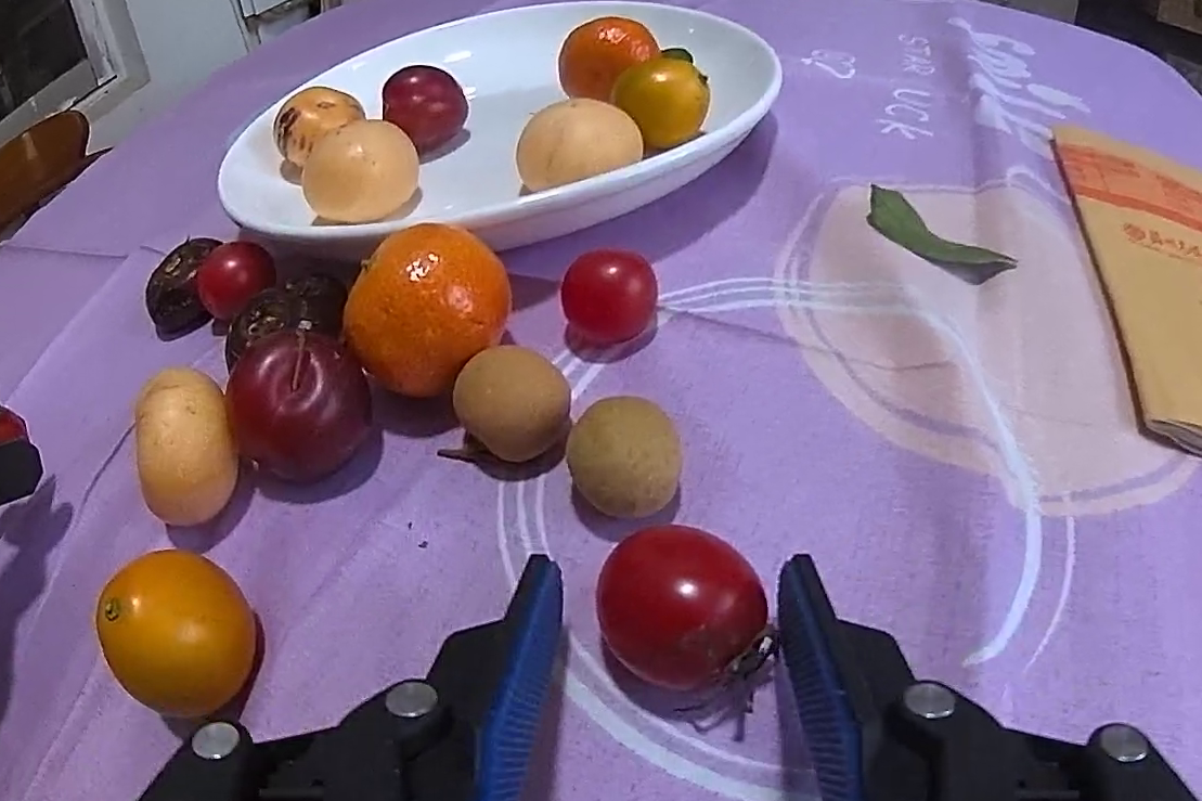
The green leaf @ (896, 222) appears at a camera distance of 225 mm.
Depth-wise, of the red tomato @ (680, 598) and the white oval plate, the nearer is the red tomato.
To grasp the red tomato @ (680, 598), the gripper must open about 30 mm.
